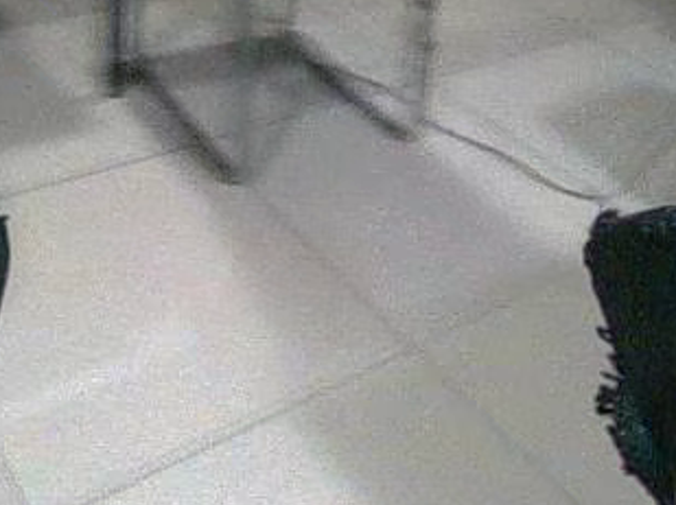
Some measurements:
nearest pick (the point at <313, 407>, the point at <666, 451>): point at <666, 451>
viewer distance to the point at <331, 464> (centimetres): 104.5
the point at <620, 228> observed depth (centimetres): 9.9
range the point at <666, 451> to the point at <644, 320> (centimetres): 1.3
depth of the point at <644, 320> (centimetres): 9.5
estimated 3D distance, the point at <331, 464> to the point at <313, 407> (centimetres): 8.1
